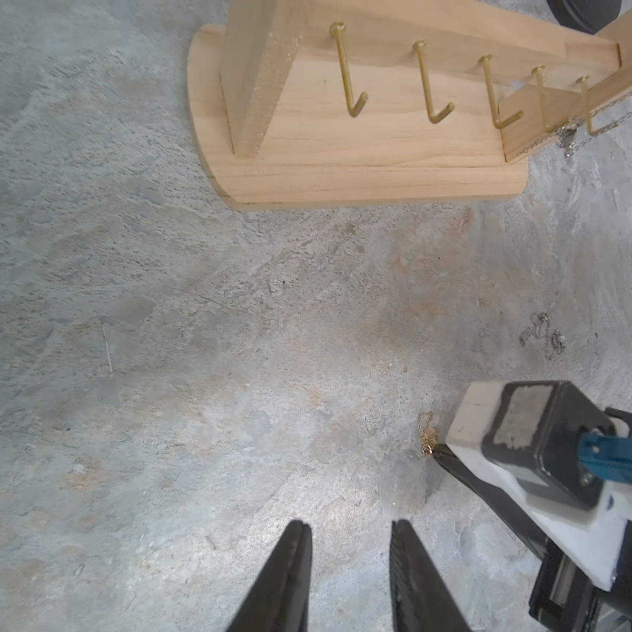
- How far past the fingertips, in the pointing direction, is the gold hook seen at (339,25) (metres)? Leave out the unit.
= 0.102
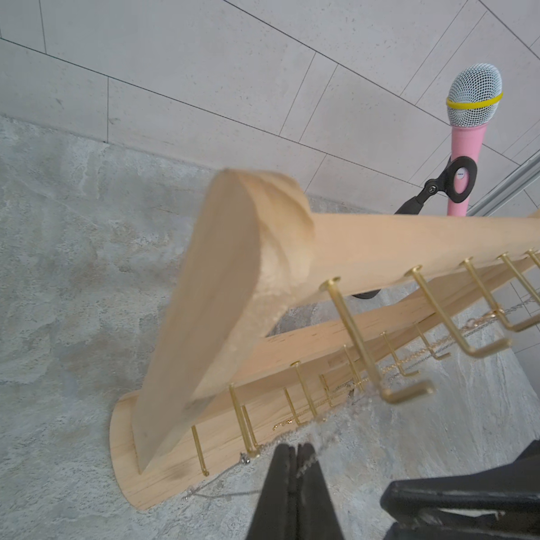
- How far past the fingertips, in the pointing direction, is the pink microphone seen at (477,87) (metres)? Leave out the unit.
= 0.282
